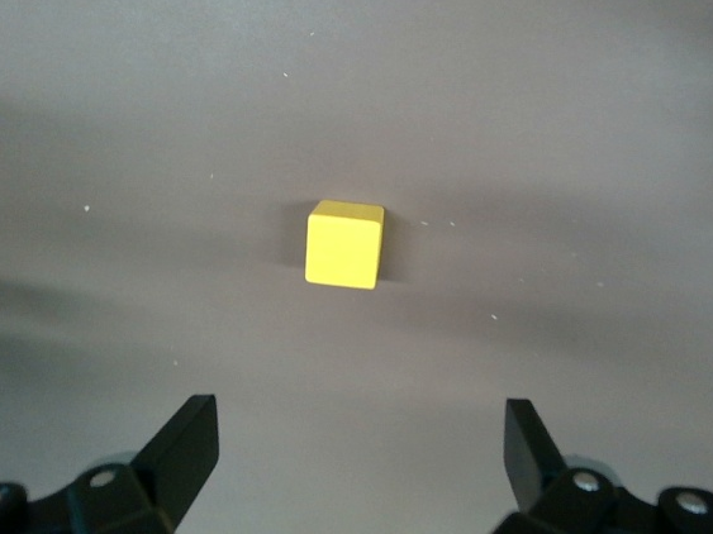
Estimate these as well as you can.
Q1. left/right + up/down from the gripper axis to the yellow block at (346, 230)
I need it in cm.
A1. 2.3 cm left, then 4.1 cm up

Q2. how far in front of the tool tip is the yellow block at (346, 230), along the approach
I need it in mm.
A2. 176 mm

